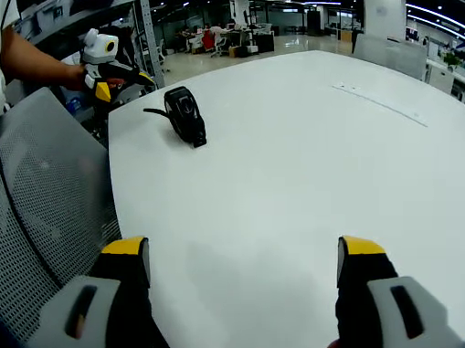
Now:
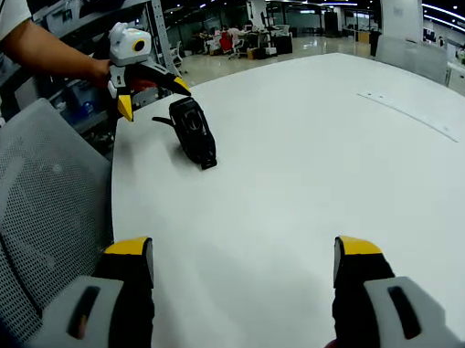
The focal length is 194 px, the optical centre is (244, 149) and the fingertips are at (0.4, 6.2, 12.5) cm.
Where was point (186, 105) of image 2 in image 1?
[180, 92]
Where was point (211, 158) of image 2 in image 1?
[202, 137]
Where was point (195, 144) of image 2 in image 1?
[188, 126]
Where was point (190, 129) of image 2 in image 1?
[184, 112]
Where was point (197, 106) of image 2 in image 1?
[190, 93]
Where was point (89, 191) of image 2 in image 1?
[90, 174]
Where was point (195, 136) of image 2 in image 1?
[187, 119]
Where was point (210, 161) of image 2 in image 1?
[201, 140]
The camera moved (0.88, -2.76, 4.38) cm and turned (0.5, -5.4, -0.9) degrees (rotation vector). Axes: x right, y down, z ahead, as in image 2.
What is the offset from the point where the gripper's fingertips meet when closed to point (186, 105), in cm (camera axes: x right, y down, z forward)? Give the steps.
Match in image 1: (180, 92)
Lens distortion: too large to triangulate
Depth ≈ 26.5 cm
Right of the camera ≈ -8.3 cm
Down from the camera ≈ -6.3 cm
From the fingertips = (right, down, depth) - fingertips = (-8.3, -6.3, 26.5) - (0.4, 6.2, 12.5) = (-8.7, -12.5, 14.0) cm
Between the fingers? no
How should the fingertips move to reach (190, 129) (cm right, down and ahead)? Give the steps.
Match in image 1: (184, 112)
Lens distortion: small
With the camera's turn undone = (184, 112) rotated by (-0.5, 5.4, 0.9) degrees = (204, 114)
Shift in y = 114 - 129 = -15 px
Pixels from centre = 114 - 149 = -35 px
Depth = (focal length × move down - pixels from centre × move ahead) / shift = (194 × (-2.76) - (-35) × 4.38) / (-15) = (-535.44 - (-153.3)) / (-15) = -382.14 / (-15) = 25.5 cm
Right of the camera ≈ -7.3 cm
Down from the camera ≈ -2.7 cm
From the fingertips = (right, down, depth) - fingertips = (-7.3, -2.7, 25.5) - (0.4, 6.2, 12.5) = (-7.7, -8.9, 13.0) cm
Between the fingers? no
